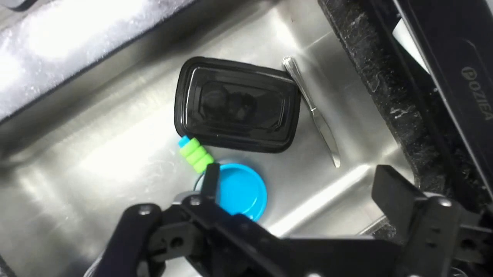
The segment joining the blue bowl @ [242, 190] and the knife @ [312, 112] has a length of 19.5 cm.
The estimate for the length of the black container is 21.1 cm.
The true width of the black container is 14.5 cm.
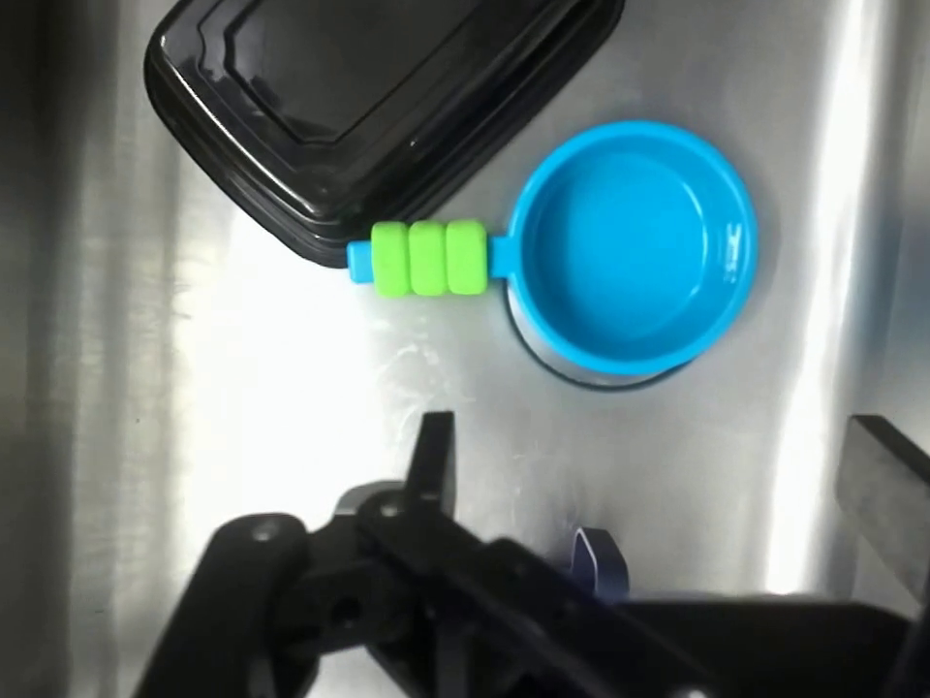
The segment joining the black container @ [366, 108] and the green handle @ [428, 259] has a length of 6.9 cm.
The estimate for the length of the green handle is 6.4 cm.
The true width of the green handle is 3.3 cm.
